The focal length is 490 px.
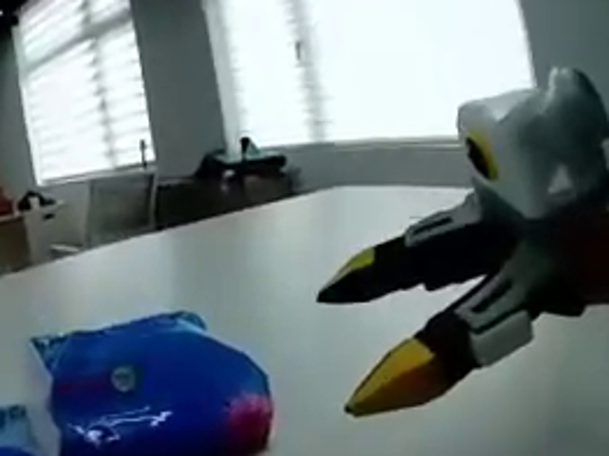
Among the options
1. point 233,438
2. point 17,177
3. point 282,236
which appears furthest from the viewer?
point 17,177

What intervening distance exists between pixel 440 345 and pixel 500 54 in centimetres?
201.8

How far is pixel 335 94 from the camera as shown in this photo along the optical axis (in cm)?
241.2

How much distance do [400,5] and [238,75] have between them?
1.058 m

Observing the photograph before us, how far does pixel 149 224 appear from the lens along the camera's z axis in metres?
2.572

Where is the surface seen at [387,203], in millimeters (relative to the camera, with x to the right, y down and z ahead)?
(232, -71, 1366)

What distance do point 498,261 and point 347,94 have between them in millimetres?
2188

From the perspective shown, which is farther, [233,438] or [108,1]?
[108,1]

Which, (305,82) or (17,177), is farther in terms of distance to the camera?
(17,177)

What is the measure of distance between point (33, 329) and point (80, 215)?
2951 mm

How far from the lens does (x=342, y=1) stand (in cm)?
225.7

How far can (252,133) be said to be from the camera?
2.767m

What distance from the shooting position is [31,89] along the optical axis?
12.909 ft

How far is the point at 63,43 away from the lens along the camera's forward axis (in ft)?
11.647

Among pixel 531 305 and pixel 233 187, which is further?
pixel 233 187

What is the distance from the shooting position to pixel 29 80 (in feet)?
12.903

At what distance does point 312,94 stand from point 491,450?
92.84 inches

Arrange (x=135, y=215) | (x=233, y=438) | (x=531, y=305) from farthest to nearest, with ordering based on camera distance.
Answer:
(x=135, y=215) → (x=233, y=438) → (x=531, y=305)

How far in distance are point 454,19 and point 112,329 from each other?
6.964 feet

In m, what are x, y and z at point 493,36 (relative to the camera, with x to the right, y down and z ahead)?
(0.852, -0.817, 1.893)

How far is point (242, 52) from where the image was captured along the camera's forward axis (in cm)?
266.8

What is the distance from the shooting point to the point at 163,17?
2833 millimetres

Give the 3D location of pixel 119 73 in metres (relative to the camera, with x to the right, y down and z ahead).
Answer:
(-1.245, -1.144, 3.249)
